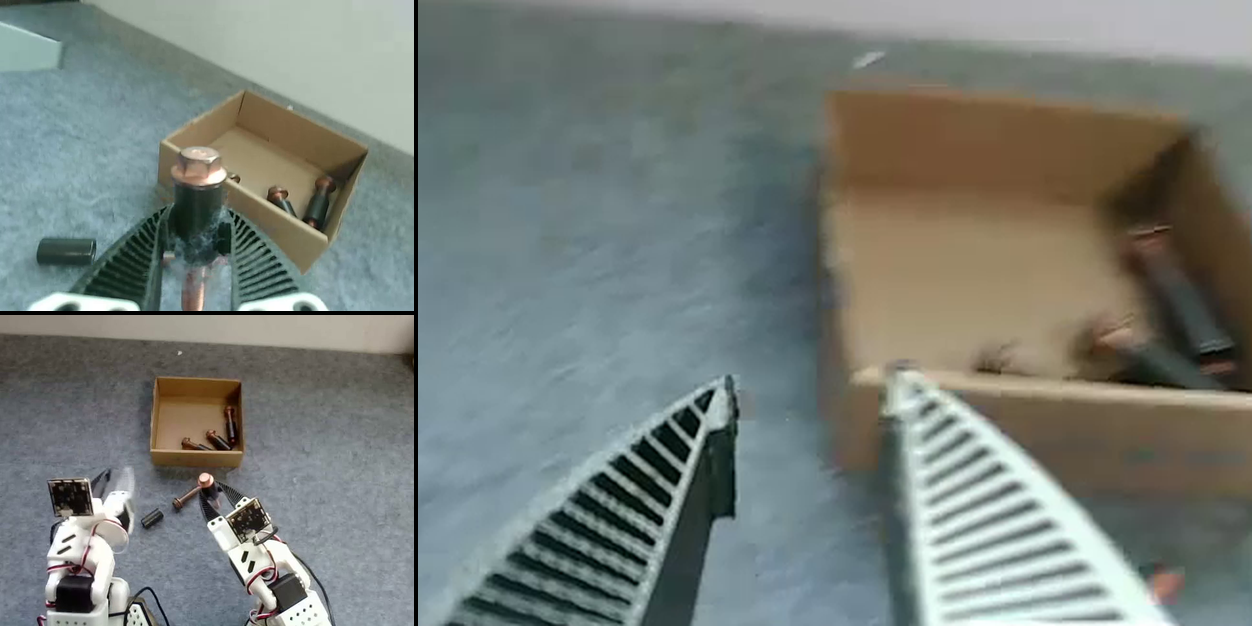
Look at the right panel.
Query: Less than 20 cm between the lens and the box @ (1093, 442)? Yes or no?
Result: no
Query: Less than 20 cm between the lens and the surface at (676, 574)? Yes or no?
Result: yes
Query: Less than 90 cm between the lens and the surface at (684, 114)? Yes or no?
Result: yes
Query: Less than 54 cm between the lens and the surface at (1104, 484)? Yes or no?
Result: yes
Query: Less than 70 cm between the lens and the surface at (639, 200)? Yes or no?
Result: yes
